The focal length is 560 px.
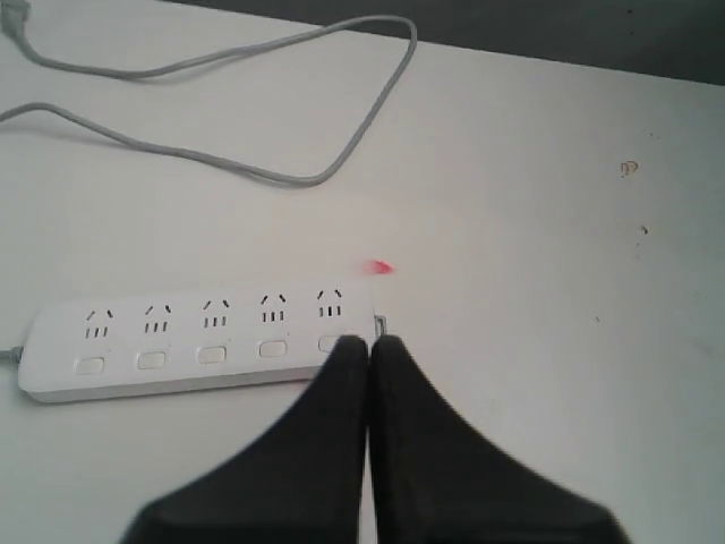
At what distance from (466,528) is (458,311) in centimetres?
39.2

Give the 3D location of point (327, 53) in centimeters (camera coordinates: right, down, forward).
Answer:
(-3.6, -20.7, 60.7)

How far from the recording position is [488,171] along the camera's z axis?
0.51m

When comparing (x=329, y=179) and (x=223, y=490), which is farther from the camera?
(x=329, y=179)

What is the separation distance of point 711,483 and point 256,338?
0.32m

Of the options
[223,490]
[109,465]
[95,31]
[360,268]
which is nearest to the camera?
[223,490]

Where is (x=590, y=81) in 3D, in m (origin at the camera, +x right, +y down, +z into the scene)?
(0.236, -0.169, 0.577)

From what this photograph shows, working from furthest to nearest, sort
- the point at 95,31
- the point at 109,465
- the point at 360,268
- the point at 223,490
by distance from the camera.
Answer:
1. the point at 95,31
2. the point at 360,268
3. the point at 109,465
4. the point at 223,490

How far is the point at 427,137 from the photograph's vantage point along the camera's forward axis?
0.54 m

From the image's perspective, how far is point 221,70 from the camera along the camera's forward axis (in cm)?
59.5

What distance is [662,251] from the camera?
0.46 m

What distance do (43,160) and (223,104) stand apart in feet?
0.57

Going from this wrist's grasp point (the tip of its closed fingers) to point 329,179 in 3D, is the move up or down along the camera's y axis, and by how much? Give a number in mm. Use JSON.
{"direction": "up", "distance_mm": 94}

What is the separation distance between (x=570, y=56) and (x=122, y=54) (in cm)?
51.3

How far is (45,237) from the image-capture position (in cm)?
48.1

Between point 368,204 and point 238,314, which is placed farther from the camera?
point 368,204

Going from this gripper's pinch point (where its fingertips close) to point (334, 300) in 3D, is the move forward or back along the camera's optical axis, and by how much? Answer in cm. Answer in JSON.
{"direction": "forward", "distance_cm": 29.4}

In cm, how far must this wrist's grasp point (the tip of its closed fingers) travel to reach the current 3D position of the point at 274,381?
29.1

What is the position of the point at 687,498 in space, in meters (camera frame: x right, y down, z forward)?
(0.209, 0.162, 0.361)

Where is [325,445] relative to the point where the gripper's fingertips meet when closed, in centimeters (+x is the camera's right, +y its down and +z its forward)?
(-0.6, -0.7, -4.7)

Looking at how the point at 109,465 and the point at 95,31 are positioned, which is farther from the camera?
the point at 95,31

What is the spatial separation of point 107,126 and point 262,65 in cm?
16.9

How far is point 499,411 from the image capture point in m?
0.39

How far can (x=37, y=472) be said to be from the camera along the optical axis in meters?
0.38

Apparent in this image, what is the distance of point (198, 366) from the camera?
388mm

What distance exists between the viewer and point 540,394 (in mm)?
400

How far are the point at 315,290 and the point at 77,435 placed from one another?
0.624 ft
